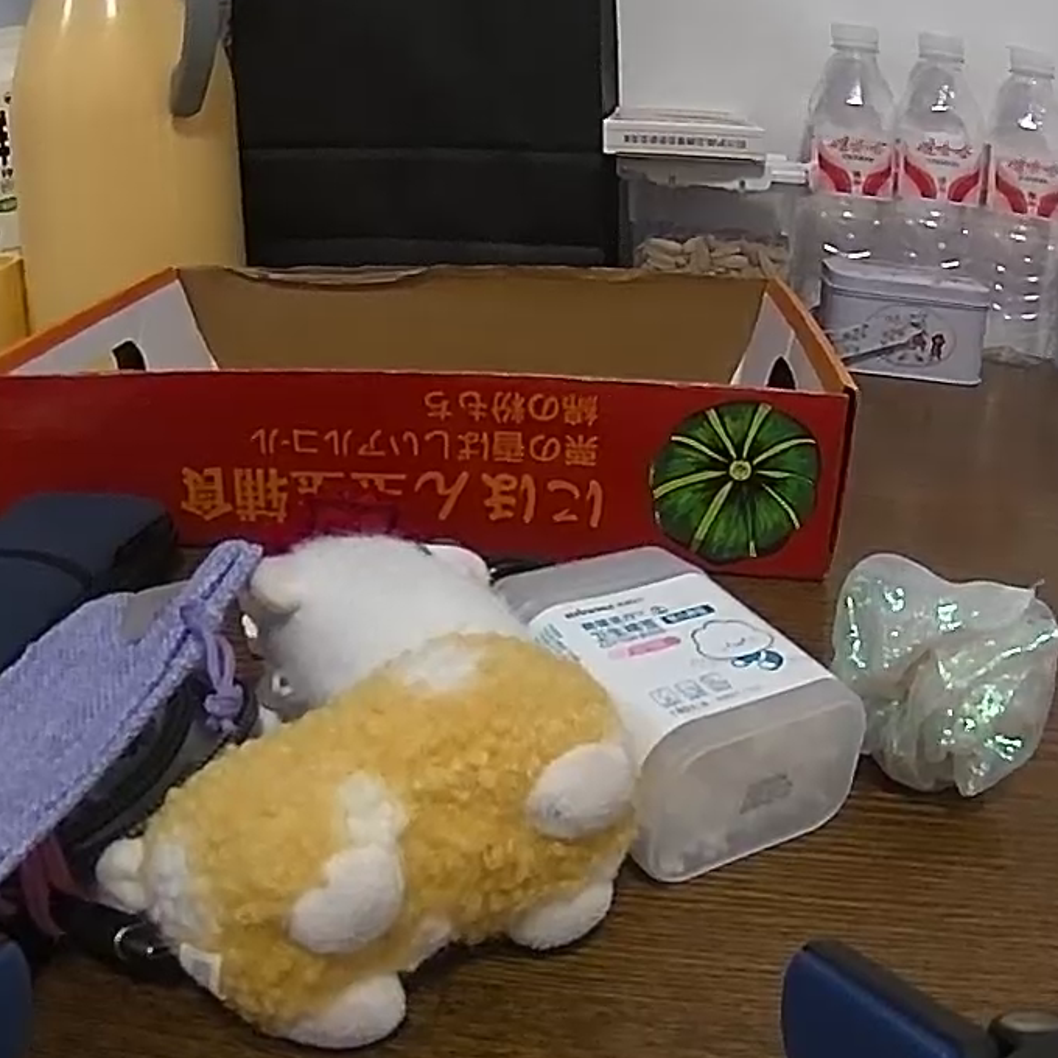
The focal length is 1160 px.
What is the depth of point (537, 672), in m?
0.227
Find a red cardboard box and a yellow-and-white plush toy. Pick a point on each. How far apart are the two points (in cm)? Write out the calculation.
Red cardboard box: at (498, 409), depth ~ 38.3 cm
Yellow-and-white plush toy: at (447, 789), depth ~ 21.0 cm
Gap in the image plane ~ 11.2 cm
Depth gap = 38.3 - 21.0 = 17.3 cm
Distance = sqrt(gap in the image plane**2 + depth gap**2) = sqrt(11.2**2 + 17.3**2) = 20.6 cm
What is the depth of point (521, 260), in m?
0.703
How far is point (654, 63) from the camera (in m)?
0.722
